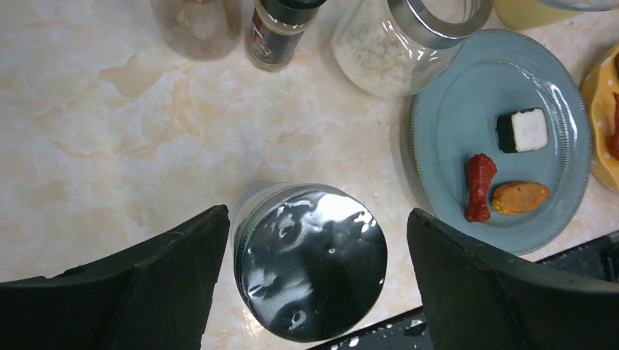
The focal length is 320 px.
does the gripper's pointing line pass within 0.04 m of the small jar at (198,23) No.
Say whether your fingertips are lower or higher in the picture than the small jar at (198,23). Lower.
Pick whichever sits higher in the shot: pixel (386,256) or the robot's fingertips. The robot's fingertips.
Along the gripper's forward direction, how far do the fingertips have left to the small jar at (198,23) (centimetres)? 16.4
